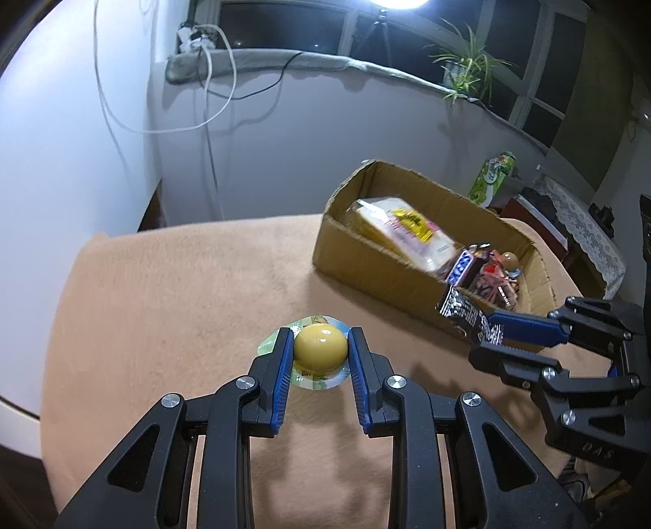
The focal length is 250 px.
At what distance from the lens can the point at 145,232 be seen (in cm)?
23.1

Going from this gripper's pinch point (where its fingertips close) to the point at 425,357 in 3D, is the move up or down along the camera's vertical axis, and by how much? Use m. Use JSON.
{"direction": "down", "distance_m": 0.040}

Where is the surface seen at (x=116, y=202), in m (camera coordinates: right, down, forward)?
(-0.349, -0.115, 0.308)

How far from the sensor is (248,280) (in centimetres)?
21.7

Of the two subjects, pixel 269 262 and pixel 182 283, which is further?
pixel 269 262

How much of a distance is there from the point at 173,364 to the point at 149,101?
1.895 ft

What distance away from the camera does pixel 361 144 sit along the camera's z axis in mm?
640

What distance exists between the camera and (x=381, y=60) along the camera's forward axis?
491 mm

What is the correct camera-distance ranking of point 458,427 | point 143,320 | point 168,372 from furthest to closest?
point 143,320 → point 168,372 → point 458,427

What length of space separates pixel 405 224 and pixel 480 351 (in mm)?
138

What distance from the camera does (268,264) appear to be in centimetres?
23.2

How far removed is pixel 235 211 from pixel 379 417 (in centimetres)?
72.5

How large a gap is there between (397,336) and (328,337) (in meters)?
0.113

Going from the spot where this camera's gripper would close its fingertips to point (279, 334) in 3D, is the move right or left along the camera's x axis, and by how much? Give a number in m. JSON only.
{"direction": "left", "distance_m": 0.019}

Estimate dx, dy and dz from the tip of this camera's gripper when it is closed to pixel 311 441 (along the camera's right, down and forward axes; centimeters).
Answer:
(-0.6, 7.9, 0.7)

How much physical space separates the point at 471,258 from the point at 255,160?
1.906 feet

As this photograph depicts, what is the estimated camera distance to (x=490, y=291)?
19.2cm

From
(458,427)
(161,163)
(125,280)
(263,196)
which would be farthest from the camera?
(263,196)

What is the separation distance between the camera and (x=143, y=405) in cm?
12.5

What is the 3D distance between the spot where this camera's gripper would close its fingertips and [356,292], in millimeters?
103

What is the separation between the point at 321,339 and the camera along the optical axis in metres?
0.112

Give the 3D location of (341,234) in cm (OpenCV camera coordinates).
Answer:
(1.5, -2.7, 18.8)

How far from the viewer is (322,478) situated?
120 mm

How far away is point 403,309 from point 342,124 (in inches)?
21.96

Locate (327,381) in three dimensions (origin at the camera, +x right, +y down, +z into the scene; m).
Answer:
(0.003, 0.055, 0.116)

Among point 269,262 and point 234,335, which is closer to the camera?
point 234,335

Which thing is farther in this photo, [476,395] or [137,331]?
[137,331]
